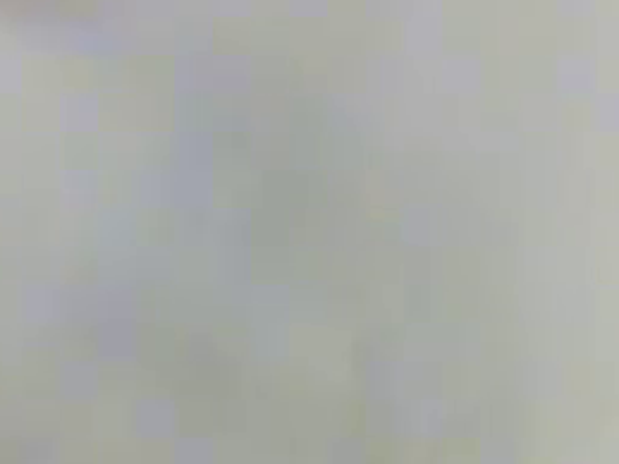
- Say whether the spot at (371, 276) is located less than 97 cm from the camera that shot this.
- Yes
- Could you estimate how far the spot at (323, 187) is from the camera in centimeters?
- Maybe 43.1 cm.
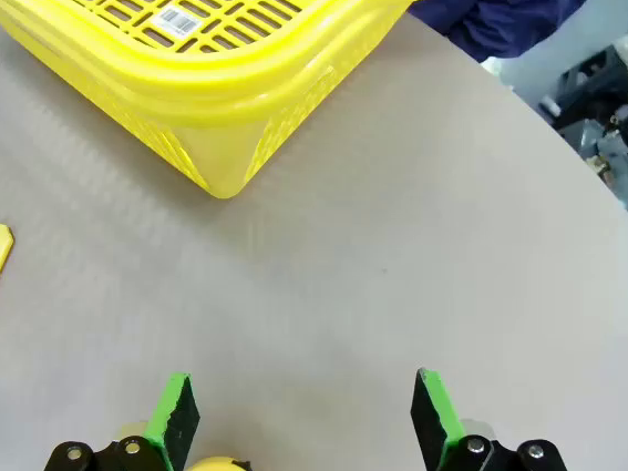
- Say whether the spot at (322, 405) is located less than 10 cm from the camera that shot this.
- No
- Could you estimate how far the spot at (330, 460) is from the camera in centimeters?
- Maybe 23.3 cm.
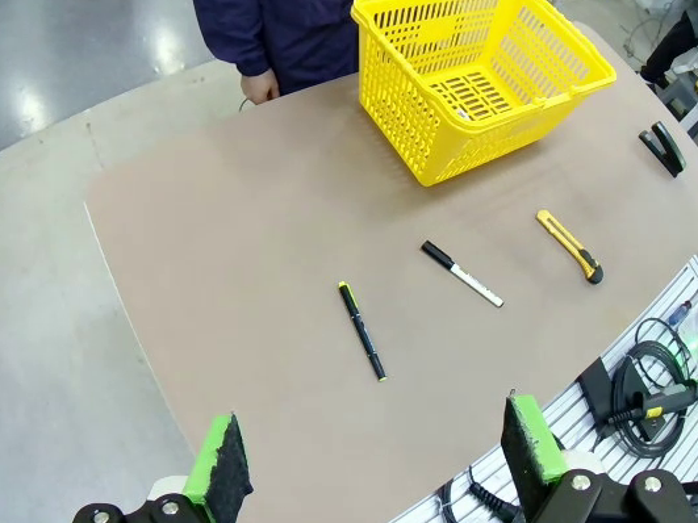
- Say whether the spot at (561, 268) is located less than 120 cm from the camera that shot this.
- Yes
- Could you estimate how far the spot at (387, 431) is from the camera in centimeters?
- Maybe 53.9 cm.
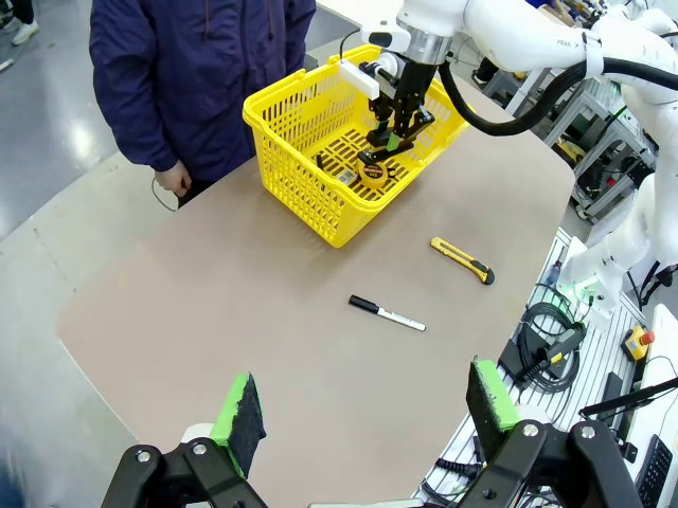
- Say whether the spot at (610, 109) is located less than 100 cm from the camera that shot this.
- No
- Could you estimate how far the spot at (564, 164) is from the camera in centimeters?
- Maybe 97.5 cm.
